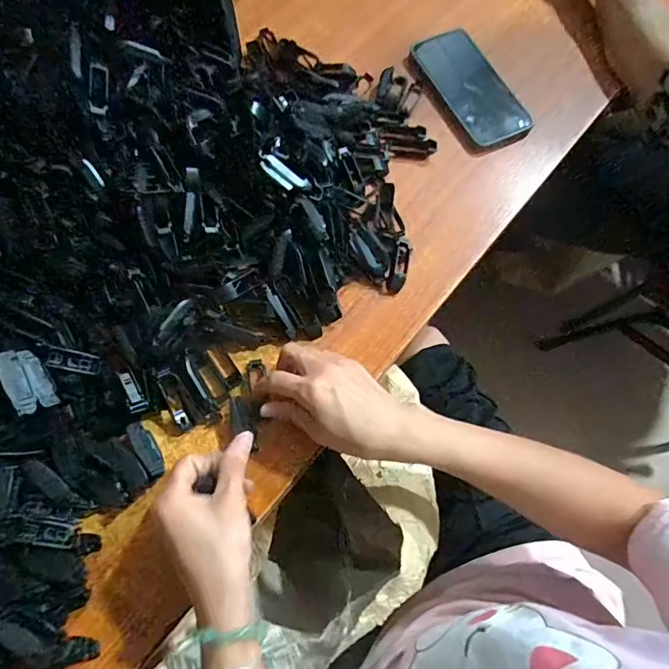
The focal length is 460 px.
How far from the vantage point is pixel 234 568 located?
11.73 inches

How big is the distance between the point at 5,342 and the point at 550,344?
1031 mm

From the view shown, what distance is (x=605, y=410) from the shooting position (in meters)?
1.04

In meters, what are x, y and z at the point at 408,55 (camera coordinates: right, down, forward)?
(0.089, -0.338, 0.553)

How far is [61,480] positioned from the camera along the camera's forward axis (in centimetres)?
35.4

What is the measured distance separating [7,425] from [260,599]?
0.30 meters

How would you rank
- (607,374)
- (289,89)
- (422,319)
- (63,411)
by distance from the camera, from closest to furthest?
(63,411) < (422,319) < (289,89) < (607,374)

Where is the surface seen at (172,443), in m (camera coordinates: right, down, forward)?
(-0.142, 0.096, 0.400)

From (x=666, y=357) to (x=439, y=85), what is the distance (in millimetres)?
667

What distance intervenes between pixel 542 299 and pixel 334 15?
27.95 inches

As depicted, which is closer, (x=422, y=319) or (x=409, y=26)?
(x=422, y=319)

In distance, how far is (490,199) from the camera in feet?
1.61

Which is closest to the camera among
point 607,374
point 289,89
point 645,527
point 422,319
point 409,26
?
point 645,527

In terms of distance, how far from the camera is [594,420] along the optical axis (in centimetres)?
108.3

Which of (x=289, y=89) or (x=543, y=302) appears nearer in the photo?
(x=289, y=89)

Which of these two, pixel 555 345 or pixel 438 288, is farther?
pixel 555 345

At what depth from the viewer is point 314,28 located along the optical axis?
565 mm

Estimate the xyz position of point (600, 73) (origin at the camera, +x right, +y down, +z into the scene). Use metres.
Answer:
(0.326, -0.320, 0.560)

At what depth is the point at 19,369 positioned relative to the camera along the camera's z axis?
13.42 inches

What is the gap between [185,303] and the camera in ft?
1.32

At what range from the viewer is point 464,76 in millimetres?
531

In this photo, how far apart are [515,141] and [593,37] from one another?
0.19 metres

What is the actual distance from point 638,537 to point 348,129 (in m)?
0.45
